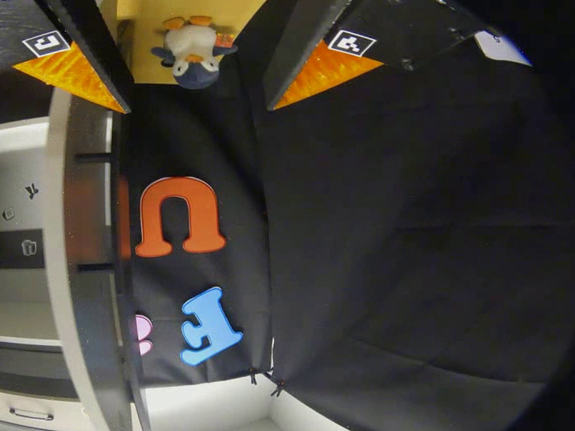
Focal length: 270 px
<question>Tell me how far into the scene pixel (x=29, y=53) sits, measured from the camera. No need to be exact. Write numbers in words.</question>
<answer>four centimetres</answer>
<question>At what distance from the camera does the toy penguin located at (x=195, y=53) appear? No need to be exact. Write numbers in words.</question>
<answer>fifty centimetres</answer>
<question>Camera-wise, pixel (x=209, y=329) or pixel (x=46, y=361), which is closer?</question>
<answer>pixel (x=46, y=361)</answer>
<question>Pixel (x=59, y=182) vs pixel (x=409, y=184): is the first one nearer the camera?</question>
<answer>yes</answer>
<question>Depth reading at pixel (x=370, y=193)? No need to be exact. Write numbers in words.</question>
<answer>sixty-eight centimetres</answer>
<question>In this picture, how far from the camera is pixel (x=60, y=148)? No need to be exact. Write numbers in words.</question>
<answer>twelve centimetres</answer>
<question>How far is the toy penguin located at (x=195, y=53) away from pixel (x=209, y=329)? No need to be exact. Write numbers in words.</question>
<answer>one hundred one centimetres</answer>
